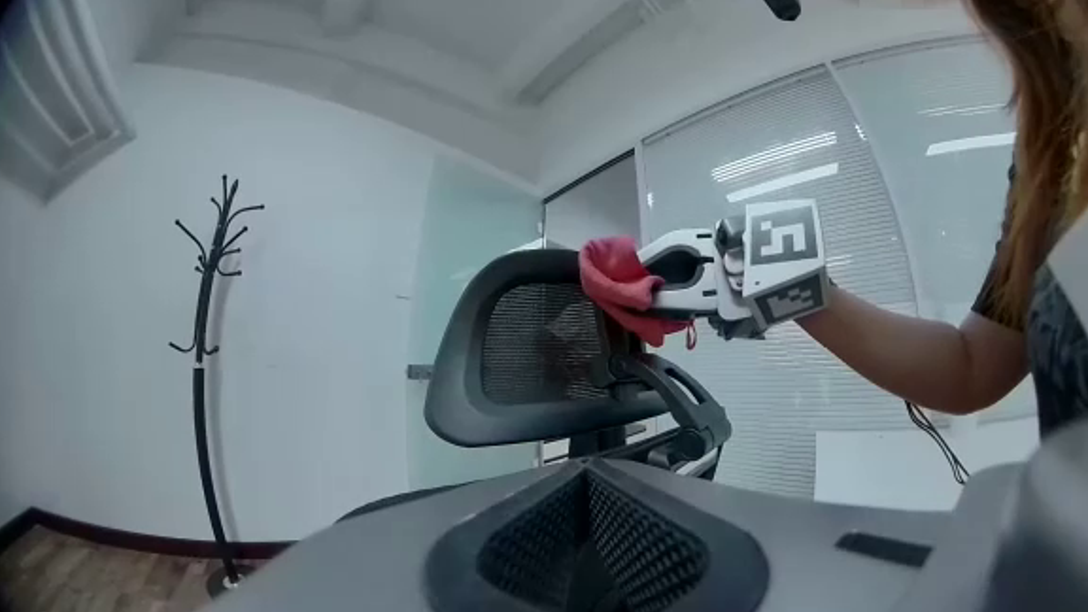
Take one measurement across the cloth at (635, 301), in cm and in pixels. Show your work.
Actual size ≈ 12.1 cm
Opposite edges: (591, 241), (663, 340)
Apparent size = sqrt((663 - 591)^2 + (340 - 241)^2) = 122 px
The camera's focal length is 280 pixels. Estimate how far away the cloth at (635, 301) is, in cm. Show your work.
Distance = focal length * actual size / apparent size = 280 * 12.1 / 122 = 27.8 cm
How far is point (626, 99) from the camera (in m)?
1.691
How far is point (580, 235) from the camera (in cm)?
191.8
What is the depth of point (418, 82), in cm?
162.6
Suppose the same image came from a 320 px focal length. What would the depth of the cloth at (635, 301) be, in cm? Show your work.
Distance = focal length * actual size / apparent size = 320 * 12.1 / 122 = 31.7 cm
